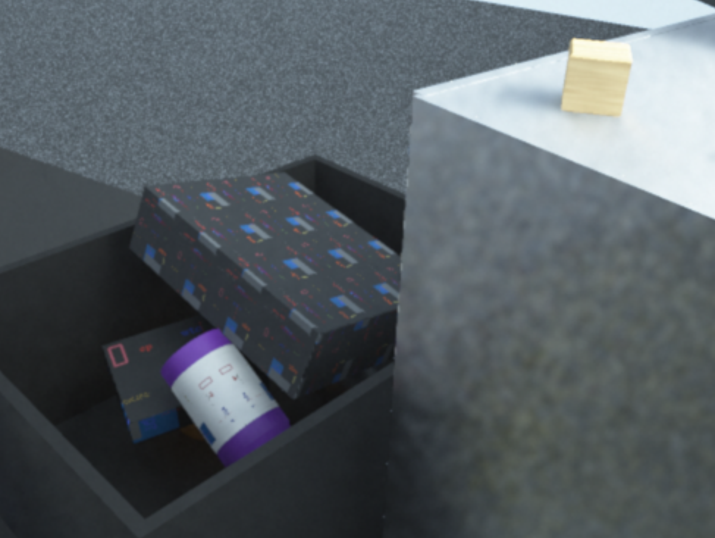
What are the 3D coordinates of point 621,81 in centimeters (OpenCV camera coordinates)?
(11.4, -8.1, 34.5)

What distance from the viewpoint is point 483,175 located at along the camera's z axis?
351 millimetres

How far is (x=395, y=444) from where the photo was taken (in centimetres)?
47.7

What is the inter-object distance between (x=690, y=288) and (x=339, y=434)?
0.913ft

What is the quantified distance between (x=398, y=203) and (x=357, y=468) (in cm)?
29.4

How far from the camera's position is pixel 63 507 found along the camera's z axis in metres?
0.496

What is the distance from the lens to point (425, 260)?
401mm

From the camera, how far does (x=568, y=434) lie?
36.2 centimetres

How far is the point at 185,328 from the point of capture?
2.199 feet

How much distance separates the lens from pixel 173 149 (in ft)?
9.240

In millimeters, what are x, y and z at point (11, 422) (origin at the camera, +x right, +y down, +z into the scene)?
(-219, 97, 514)

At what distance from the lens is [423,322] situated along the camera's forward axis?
41.8 cm

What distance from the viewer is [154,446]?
0.704 meters

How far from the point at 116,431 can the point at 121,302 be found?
0.114 meters

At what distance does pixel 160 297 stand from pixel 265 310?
0.712 feet

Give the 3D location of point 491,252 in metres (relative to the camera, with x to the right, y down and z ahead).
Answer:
(0.060, -0.008, 0.363)
